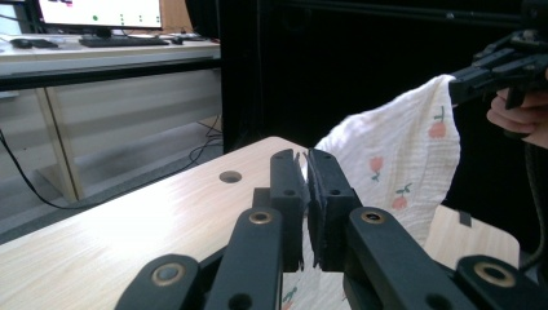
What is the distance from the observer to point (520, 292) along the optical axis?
0.167ft

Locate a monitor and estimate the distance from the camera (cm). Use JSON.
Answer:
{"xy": [97, 13], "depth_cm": 142.6}

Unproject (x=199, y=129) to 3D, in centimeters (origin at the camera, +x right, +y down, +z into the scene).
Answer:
(-59.6, -20.1, 228.5)

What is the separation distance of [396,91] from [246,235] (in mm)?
1181

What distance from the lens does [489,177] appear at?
101.9 cm

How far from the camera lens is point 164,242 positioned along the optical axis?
1.427ft

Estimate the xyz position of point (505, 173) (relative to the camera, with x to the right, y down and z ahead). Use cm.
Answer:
(82.6, 6.8, 98.2)

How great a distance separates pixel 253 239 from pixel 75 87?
1483 millimetres

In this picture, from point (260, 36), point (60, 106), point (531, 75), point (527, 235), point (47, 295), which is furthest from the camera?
point (260, 36)

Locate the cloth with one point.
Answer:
(400, 160)

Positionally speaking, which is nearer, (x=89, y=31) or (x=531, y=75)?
(x=531, y=75)

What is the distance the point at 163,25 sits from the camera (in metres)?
1.761

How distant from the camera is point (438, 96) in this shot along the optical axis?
22.6cm

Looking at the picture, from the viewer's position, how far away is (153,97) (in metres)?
1.535

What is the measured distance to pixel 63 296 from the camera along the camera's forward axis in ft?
1.128

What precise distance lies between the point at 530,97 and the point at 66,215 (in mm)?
1644

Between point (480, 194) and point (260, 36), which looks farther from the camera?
point (260, 36)

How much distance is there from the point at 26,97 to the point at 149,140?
95.5 centimetres

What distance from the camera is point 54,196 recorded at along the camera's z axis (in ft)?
4.626
